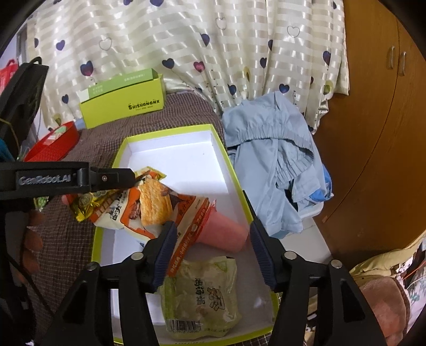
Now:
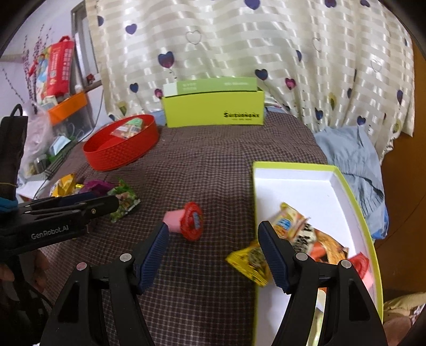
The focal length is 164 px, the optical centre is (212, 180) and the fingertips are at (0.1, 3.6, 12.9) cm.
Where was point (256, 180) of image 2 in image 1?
[130, 154]
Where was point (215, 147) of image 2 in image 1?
[111, 136]
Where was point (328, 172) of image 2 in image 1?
[205, 132]
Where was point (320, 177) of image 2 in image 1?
[200, 139]
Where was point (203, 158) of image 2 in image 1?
[100, 147]
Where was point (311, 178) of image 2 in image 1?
[190, 142]
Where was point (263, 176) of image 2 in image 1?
[138, 150]
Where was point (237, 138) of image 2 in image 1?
[132, 124]
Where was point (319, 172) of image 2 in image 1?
[195, 133]
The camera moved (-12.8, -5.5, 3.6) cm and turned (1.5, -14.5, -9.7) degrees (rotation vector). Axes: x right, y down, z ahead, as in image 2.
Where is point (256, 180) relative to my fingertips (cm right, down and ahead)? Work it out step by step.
Match in image 1: (130, 154)
Lens distortion: too large to triangulate
Depth ≈ 24.8 cm
Right of the camera ≈ 6.9 cm
Down from the camera ≈ 0.0 cm
From the fingertips = (right, down, depth) - fingertips = (6.9, 0.0, 24.8) - (0.1, 3.6, 12.9) = (6.8, -3.6, 11.9) cm
Would the fingertips close on that exact spot? no
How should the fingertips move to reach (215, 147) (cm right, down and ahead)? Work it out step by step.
Match in image 1: (111, 136)
Lens distortion: too large to triangulate
Depth ≈ 31.4 cm
Right of the camera = (x - centre x) · depth / focal length = (215 - 212) · 31.4 / 164 = 0.6 cm
Down from the camera = (y - centre y) · depth / focal length = (147 - 180) · 31.4 / 164 = -6.3 cm
From the fingertips = (right, down, depth) - fingertips = (0.6, -6.3, 31.4) - (0.1, 3.6, 12.9) = (0.5, -9.9, 18.5) cm
Would the fingertips close on that exact spot? no
